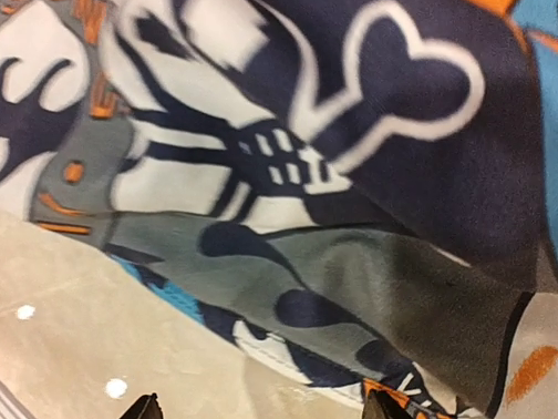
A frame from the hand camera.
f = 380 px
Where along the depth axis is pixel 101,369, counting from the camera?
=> 17.3 cm
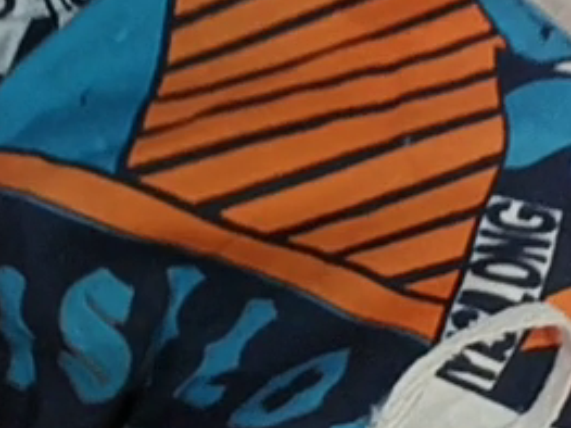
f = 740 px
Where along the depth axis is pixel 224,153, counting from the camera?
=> 15.2 cm
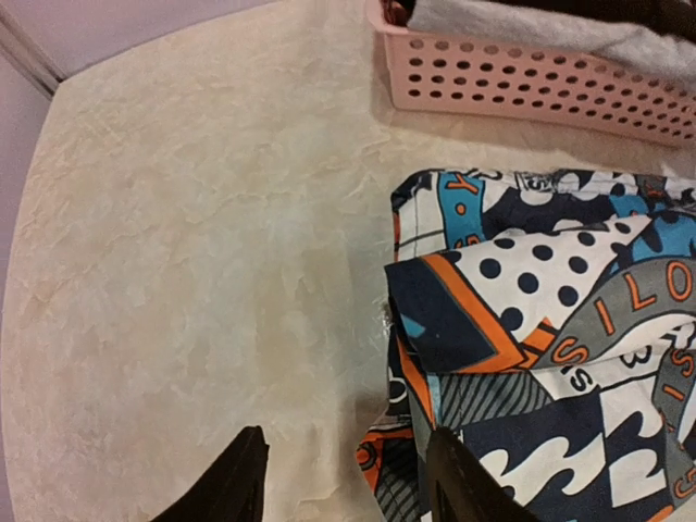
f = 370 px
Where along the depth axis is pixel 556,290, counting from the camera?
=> 14.5 cm
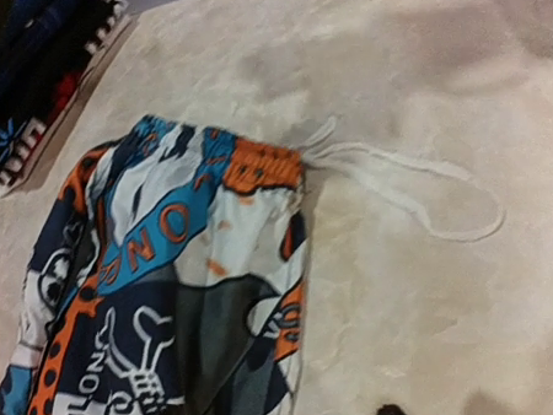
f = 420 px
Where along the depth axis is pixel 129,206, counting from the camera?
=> 25.7 cm
